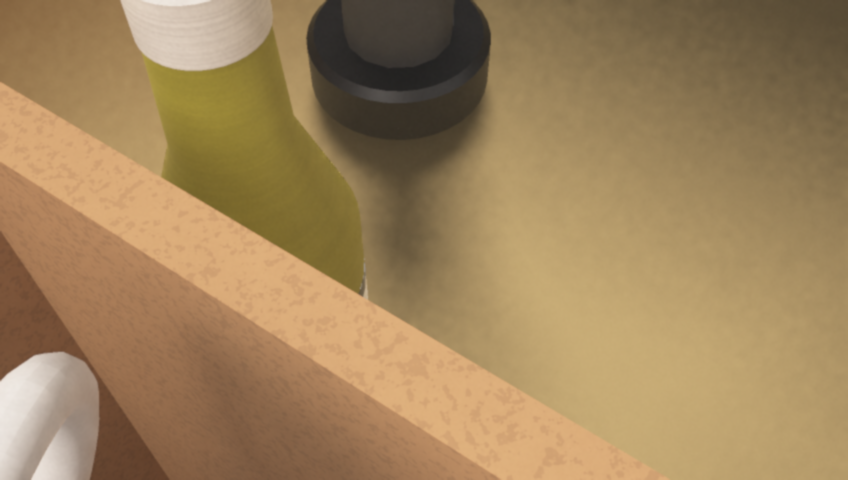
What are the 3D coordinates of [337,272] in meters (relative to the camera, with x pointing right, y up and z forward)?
(-0.024, -0.009, 0.242)

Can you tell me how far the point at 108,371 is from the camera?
24.7 cm

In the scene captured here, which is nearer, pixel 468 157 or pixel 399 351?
pixel 399 351

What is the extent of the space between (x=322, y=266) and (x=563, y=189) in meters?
0.223

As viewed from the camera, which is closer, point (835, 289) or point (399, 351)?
point (399, 351)

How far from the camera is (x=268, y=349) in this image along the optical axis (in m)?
0.147

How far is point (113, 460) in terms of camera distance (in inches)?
11.51

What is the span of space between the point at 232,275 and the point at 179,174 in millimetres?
77

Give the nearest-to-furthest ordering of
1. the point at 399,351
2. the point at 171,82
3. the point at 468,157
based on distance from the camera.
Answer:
1. the point at 399,351
2. the point at 171,82
3. the point at 468,157

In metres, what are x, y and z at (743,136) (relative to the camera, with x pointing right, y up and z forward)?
(0.166, 0.054, 0.456)

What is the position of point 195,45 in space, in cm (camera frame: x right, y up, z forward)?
(-4.6, 3.9, 17.5)

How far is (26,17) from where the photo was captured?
0.503 m

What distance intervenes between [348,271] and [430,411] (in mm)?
119

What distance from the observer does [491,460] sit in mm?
128

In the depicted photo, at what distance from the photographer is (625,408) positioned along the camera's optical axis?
1.211 ft

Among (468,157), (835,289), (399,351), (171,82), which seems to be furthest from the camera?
(468,157)

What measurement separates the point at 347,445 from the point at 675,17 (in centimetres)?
41.6

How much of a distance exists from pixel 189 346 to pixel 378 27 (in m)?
0.269

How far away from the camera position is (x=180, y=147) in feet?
0.671

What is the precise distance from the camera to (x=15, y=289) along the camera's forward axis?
213mm

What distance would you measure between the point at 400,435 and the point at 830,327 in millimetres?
314

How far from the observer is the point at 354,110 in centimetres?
43.7

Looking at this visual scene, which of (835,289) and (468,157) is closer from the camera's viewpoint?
(835,289)
